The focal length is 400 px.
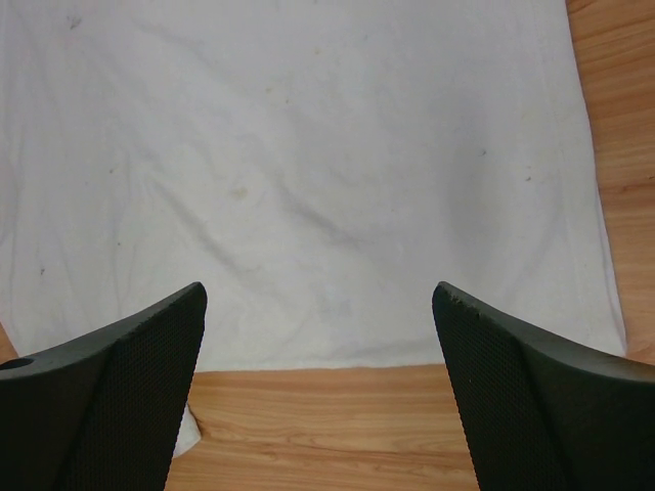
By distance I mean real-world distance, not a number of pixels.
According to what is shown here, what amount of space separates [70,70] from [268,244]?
0.30 metres

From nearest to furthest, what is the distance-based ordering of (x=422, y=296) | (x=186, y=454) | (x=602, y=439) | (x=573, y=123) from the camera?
(x=602, y=439), (x=573, y=123), (x=422, y=296), (x=186, y=454)

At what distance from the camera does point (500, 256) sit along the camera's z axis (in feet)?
0.92

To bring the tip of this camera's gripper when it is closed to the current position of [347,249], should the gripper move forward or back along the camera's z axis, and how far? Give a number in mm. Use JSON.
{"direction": "forward", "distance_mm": 174}

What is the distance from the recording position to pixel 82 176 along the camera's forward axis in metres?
0.43

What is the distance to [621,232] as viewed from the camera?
9.88 inches

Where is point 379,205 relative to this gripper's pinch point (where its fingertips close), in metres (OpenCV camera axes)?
(0.045, -0.050, 0.160)

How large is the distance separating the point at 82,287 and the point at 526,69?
48.1cm

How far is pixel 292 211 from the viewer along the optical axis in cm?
33.8

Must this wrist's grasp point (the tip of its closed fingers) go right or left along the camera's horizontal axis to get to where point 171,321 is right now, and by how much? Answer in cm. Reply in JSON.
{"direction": "left", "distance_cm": 4.4}

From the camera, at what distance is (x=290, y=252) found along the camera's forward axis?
1.124 ft

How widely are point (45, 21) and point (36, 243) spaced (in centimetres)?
25.1

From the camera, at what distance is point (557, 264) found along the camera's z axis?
266 millimetres

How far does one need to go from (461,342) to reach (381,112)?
22.1 cm

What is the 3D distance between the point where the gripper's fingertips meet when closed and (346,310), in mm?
184

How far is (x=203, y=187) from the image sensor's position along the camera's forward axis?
37.0 cm

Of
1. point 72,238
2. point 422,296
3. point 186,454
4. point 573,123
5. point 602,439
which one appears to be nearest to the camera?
point 602,439

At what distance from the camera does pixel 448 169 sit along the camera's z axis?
11.30 inches

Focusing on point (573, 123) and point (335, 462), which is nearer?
point (573, 123)

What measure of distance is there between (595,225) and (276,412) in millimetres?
297

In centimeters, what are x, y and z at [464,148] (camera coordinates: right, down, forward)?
(10.1, -6.8, 28.2)

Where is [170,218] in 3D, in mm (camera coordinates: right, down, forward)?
(-150, -25, 389)

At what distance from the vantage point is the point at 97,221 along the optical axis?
1.404 ft

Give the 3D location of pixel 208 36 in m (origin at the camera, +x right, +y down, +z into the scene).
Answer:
(-0.103, -0.187, 0.353)

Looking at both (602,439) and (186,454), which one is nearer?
(602,439)

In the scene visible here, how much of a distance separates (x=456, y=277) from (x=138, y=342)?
0.24 meters

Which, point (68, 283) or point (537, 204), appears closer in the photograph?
point (537, 204)
